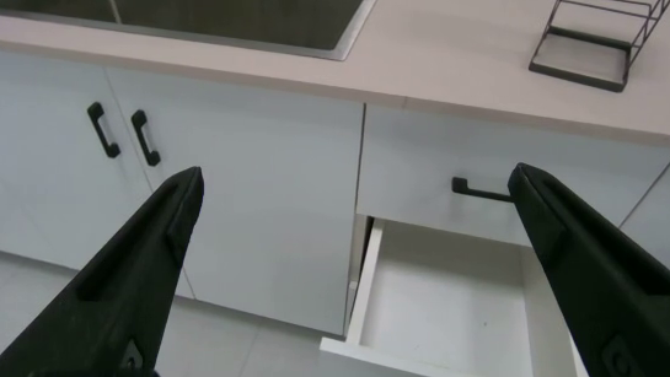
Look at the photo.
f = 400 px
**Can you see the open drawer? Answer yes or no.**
yes

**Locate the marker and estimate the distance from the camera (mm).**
not found

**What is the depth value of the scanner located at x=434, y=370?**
not in view

